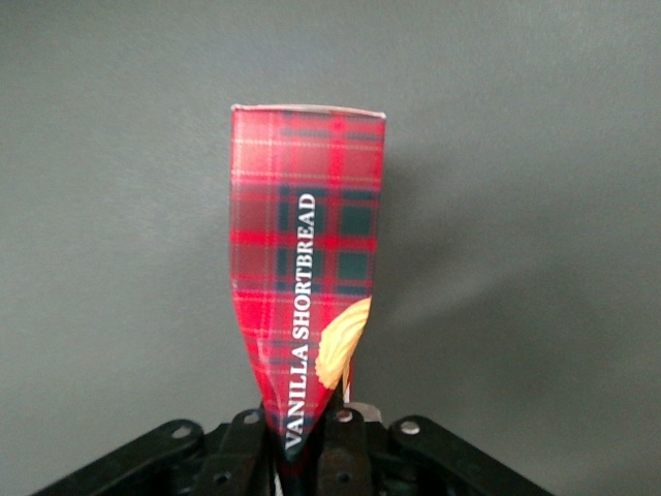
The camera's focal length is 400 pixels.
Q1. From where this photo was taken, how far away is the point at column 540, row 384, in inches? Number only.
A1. 9.1

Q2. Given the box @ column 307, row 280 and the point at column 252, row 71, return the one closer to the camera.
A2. box @ column 307, row 280

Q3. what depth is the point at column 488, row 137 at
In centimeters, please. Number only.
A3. 21.5

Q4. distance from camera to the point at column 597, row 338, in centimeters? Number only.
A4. 22.6

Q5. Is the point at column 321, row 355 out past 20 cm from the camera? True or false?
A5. false

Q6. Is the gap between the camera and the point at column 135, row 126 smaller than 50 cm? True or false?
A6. true

